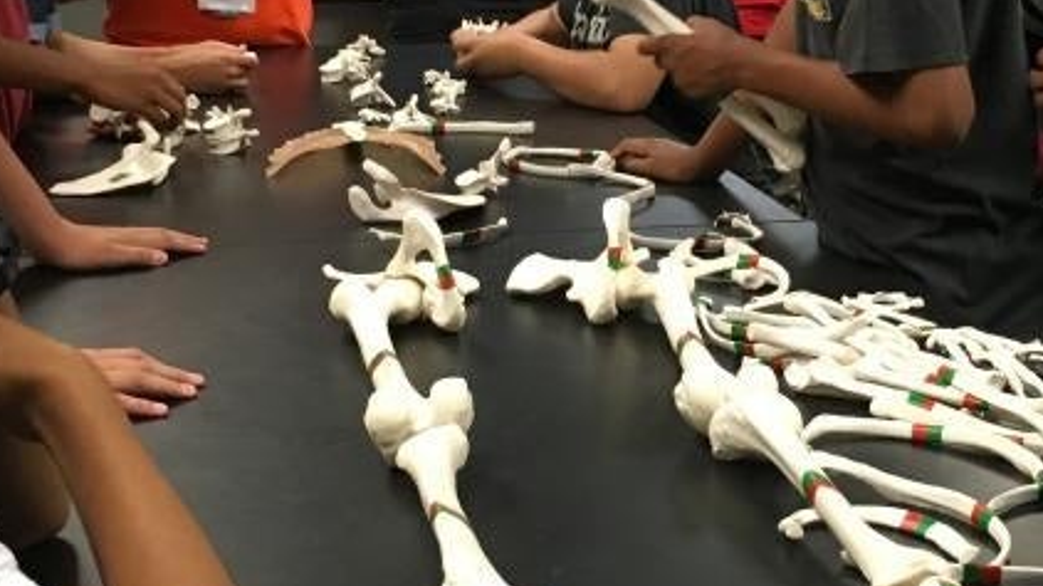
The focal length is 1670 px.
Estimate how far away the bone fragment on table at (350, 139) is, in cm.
253.5
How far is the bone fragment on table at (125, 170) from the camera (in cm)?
239.3
